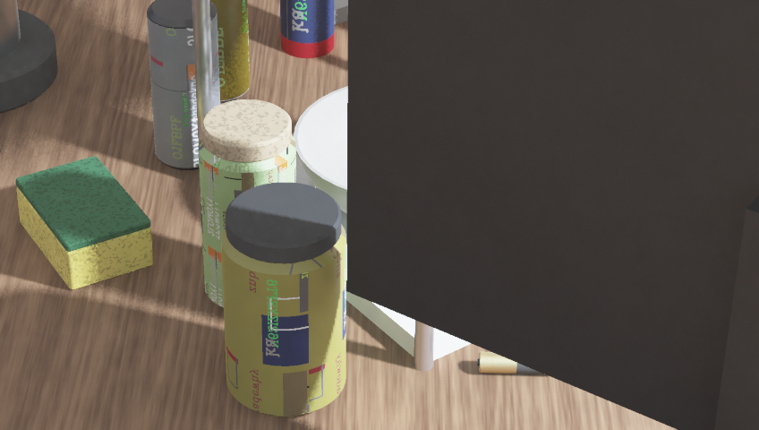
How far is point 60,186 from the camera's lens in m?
1.438

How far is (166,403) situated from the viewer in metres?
1.297

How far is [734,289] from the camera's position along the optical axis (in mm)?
1061

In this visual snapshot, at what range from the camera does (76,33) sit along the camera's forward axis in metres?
1.713

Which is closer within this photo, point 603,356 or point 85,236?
point 603,356

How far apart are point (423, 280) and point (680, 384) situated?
0.176m

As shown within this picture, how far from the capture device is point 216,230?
1341 millimetres

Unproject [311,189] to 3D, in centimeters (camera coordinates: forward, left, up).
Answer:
(125.9, 4.4, 1.7)

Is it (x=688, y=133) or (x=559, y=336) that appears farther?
(x=559, y=336)

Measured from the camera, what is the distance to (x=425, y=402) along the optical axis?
4.271ft

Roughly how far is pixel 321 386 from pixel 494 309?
159 mm

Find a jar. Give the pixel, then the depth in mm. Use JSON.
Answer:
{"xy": [285, 298], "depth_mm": 1225}

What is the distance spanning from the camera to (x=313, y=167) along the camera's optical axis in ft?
4.771

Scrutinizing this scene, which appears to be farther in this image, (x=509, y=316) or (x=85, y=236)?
(x=85, y=236)

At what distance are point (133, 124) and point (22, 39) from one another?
0.424ft

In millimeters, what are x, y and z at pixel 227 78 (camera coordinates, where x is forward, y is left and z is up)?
(1603, 125, 112)

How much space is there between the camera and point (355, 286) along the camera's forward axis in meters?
1.233

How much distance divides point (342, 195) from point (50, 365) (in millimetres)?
238
